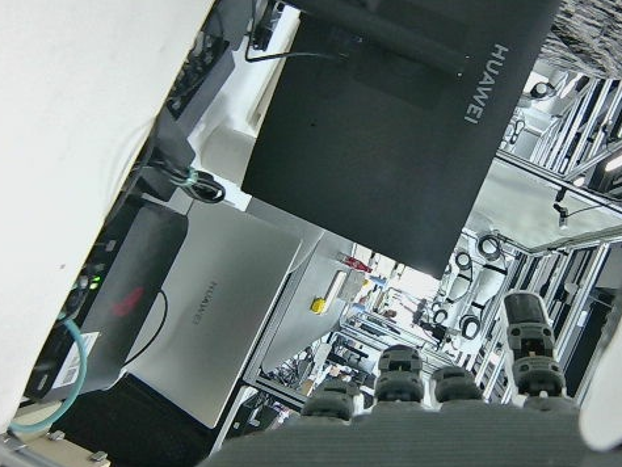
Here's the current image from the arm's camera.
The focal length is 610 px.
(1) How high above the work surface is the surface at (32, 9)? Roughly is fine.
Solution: roughly 0 cm
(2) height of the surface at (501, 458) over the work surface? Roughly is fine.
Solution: roughly 34 cm
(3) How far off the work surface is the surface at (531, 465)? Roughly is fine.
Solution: roughly 34 cm
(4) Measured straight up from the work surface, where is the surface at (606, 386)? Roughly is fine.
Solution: roughly 34 cm
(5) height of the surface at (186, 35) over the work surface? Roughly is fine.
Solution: roughly 0 cm
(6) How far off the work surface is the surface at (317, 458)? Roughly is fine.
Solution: roughly 31 cm
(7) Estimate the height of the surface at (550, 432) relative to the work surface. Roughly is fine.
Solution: roughly 34 cm
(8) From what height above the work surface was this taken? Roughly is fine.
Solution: roughly 31 cm
